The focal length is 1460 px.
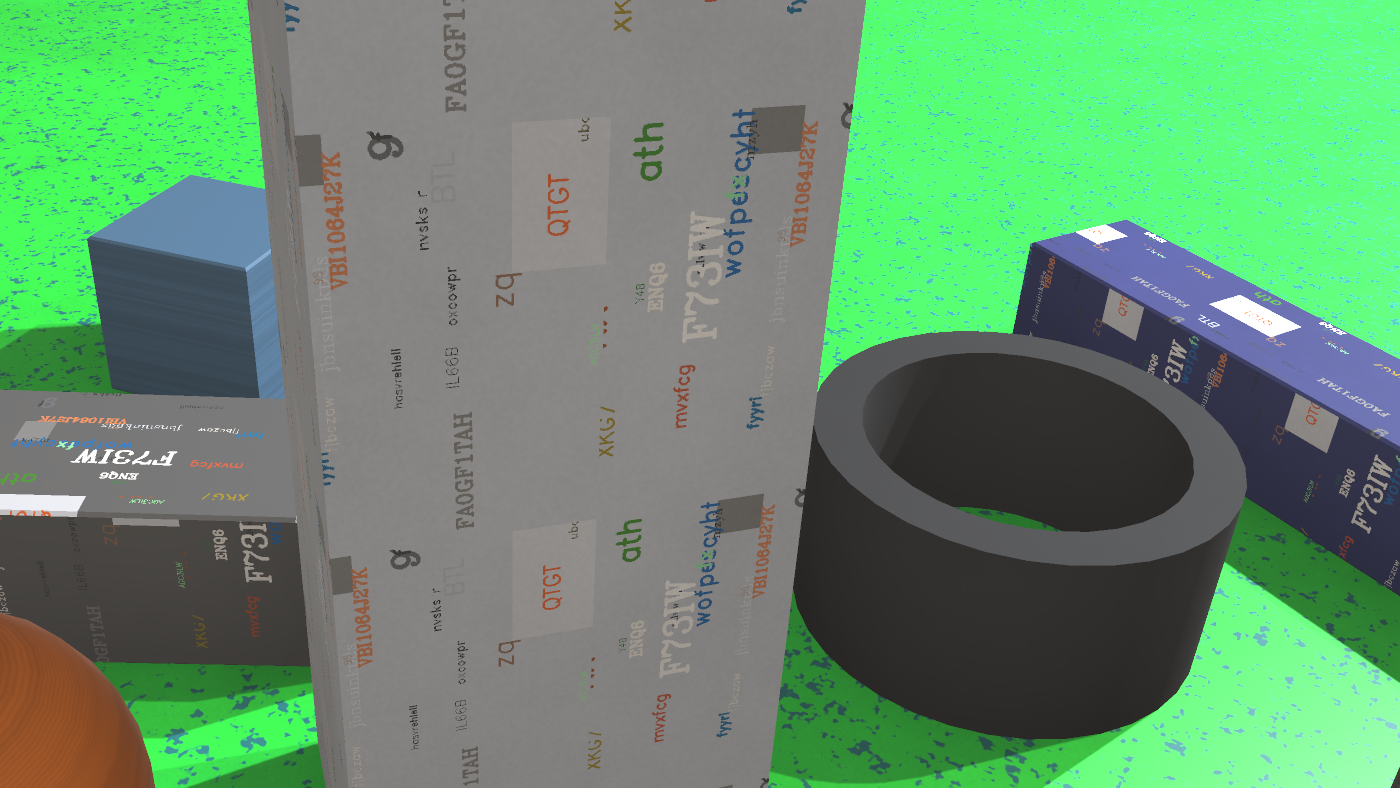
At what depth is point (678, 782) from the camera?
0.796 feet

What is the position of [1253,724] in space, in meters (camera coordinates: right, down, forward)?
(0.125, 0.075, 0.329)

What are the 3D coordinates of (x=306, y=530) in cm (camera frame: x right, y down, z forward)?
(-6.6, 2.3, 24.6)

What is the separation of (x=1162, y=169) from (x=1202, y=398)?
0.776 feet

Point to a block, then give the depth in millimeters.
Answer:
(190, 294), 392 millimeters

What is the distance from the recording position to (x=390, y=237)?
176 millimetres

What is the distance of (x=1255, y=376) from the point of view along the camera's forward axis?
1.295ft

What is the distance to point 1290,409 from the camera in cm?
38.8

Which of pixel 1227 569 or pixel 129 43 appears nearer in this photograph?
pixel 1227 569

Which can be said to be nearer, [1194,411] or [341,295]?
[341,295]

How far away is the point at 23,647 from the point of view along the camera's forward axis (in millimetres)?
231

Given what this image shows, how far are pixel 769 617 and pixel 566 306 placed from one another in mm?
68

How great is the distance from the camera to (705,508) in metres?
0.214

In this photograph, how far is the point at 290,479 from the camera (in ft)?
1.034

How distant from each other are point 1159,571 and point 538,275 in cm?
17.2

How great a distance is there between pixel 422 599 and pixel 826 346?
0.277 m

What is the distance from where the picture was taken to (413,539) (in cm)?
19.9
